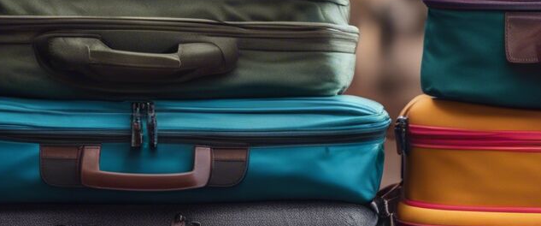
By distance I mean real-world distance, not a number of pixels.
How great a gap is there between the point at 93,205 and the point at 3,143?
0.17 metres

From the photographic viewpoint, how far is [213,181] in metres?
1.89

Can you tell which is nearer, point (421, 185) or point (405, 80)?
point (421, 185)

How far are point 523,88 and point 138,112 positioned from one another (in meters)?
0.60

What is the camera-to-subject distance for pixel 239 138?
1880 mm

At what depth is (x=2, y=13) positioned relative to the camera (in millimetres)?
1910

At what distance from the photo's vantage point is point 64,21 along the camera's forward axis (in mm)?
1886

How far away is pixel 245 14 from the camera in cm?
193

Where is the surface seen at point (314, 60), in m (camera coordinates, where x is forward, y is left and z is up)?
(1.94, -0.07, 0.08)

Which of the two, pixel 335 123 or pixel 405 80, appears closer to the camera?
pixel 335 123

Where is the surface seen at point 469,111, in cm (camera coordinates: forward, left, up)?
(194, -32, 0)

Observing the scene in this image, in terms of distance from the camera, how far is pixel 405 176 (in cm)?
202

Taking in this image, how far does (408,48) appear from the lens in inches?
230

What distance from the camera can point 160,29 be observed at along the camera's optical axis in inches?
74.6

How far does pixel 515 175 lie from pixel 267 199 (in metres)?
0.40

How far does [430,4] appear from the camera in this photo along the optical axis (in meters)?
1.94

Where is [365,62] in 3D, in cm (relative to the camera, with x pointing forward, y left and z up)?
(588, -46, 24)

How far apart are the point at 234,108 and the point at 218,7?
0.16 meters

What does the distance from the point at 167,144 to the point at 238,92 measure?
15 cm

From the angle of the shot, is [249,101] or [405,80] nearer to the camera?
[249,101]

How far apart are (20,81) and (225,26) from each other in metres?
0.33
